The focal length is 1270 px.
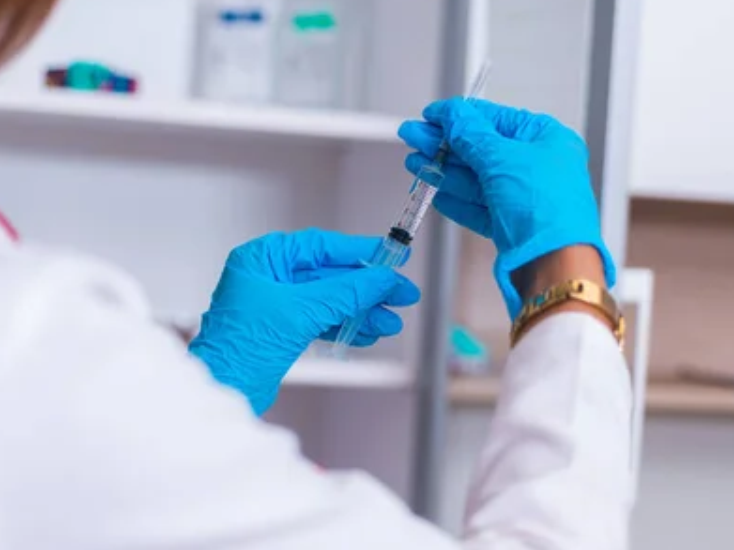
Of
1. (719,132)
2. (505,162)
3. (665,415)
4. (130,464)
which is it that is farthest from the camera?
(665,415)

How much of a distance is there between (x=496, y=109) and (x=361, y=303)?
19cm

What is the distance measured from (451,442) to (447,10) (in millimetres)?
501

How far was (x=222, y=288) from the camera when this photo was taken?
1.08 metres

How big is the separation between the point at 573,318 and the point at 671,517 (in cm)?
127

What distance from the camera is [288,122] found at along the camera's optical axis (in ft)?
4.58

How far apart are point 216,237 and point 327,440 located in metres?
0.32

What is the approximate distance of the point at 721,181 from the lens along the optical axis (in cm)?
154

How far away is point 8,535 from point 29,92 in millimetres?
953

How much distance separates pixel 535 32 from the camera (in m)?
1.31

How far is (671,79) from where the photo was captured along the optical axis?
151 cm

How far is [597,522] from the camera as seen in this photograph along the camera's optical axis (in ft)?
2.22

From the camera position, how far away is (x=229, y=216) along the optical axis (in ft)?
5.73

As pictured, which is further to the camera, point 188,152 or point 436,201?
point 188,152

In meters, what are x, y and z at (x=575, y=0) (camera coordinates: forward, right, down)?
(1.23, 0.20, -0.27)

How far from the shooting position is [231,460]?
0.52 metres

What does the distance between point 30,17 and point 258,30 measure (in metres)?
1.10

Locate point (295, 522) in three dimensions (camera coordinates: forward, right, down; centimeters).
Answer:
(53, -3, 10)

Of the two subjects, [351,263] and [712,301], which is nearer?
[351,263]

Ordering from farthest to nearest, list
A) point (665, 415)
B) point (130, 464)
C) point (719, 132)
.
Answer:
point (665, 415) > point (719, 132) > point (130, 464)

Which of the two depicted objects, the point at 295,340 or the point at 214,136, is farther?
the point at 214,136

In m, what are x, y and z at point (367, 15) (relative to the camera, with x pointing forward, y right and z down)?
(1.70, 0.00, -0.35)

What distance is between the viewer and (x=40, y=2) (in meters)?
0.56
